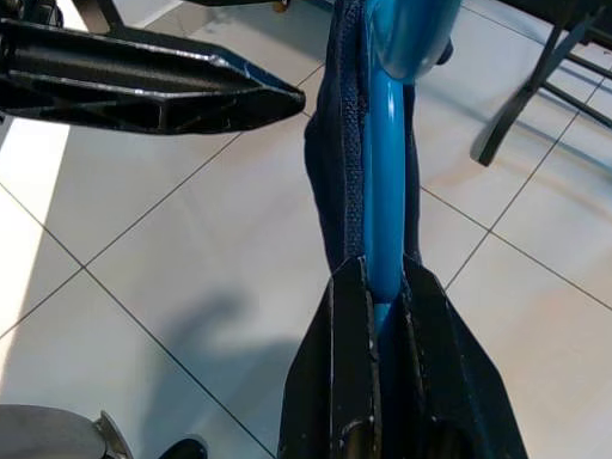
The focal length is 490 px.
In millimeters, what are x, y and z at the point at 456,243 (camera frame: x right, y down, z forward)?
(274, 24, 866)

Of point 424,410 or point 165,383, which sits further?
point 165,383

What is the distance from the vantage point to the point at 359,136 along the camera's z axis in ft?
0.332

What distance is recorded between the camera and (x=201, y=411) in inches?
31.33

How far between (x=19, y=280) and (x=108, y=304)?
18.0 cm

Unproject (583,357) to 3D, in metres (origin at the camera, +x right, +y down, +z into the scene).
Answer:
(0.443, 0.205, 0.750)

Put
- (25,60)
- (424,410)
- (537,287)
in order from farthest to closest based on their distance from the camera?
(537,287) → (25,60) → (424,410)

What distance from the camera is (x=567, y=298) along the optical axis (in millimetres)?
793

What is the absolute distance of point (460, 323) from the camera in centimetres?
7.7

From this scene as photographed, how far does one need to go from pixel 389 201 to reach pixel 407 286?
0.015m

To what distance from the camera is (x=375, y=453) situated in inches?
2.57

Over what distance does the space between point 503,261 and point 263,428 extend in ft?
1.617

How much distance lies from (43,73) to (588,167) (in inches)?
39.55

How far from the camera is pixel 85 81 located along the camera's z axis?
110 mm

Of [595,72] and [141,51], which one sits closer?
[141,51]

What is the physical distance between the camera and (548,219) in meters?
0.862

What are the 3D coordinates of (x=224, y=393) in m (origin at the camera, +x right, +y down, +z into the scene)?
(-0.132, 0.266, 0.808)

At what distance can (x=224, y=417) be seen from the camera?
2.591 feet

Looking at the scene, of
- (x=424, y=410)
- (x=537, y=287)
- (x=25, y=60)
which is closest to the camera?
(x=424, y=410)

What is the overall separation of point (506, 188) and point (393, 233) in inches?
35.42

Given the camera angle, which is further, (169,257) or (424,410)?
(169,257)

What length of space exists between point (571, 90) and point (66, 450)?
106.6 centimetres

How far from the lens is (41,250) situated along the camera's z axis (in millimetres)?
946
